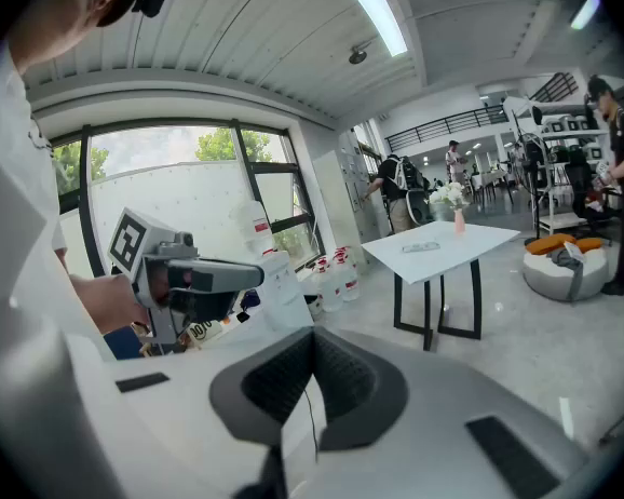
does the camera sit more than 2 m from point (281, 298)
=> No.
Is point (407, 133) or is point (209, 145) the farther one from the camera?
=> point (407, 133)
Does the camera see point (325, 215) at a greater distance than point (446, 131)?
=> No.
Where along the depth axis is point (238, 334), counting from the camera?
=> About 1.3 m.
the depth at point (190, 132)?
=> Roughly 1.3 m.
